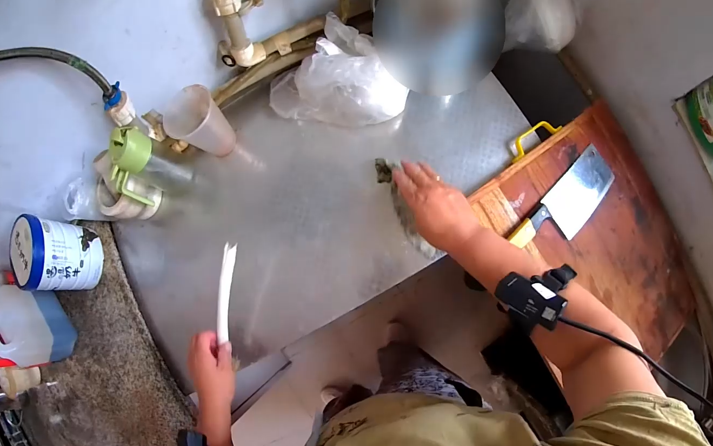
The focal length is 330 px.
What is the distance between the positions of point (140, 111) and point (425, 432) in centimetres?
62.1

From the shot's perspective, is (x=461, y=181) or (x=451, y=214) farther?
(x=461, y=181)

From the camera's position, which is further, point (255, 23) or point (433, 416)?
point (255, 23)

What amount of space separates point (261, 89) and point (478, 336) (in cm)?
109.5

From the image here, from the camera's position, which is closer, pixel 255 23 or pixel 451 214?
pixel 451 214

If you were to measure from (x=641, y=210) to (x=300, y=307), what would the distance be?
0.657m

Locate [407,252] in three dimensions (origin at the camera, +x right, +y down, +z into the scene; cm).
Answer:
(7.8, 4.6, 50.5)

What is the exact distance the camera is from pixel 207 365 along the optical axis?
1.304ft

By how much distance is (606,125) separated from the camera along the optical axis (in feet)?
1.581

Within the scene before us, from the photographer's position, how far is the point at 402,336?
4.001 ft

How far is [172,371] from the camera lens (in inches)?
20.41

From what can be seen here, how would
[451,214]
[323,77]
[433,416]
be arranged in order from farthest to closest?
1. [323,77]
2. [451,214]
3. [433,416]

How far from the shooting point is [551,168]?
0.475 metres

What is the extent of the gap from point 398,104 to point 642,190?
513mm

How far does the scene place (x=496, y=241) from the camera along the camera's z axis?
353mm

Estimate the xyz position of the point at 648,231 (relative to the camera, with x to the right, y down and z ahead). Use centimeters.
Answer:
(56.9, 2.0, 46.6)

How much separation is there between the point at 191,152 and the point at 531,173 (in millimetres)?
600

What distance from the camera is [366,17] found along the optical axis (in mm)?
509

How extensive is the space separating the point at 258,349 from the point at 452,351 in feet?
2.820

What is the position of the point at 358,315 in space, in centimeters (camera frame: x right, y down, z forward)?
(0.3, 33.0, 115.7)

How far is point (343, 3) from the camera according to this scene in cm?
41.7

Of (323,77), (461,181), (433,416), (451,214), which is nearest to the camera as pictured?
(433,416)

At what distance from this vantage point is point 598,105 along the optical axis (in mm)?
486
